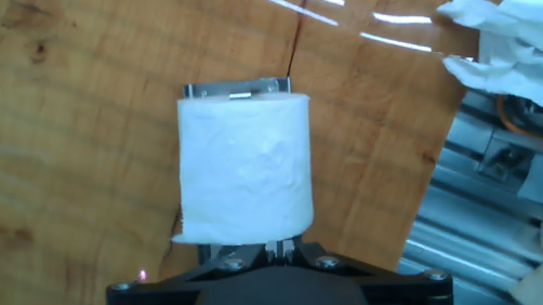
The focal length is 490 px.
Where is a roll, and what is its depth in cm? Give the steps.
Position in the image: (246, 172)
Edge pixels: (180, 169), (309, 169)
Apparent span = 309 - 180 = 129 px
Real span: about 10.1 cm
Depth = focal length * real span / apparent span = 490 * 10.1 / 129 = 38.4 cm
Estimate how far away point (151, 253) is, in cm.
48.3
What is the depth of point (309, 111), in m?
0.477
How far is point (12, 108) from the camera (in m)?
0.468
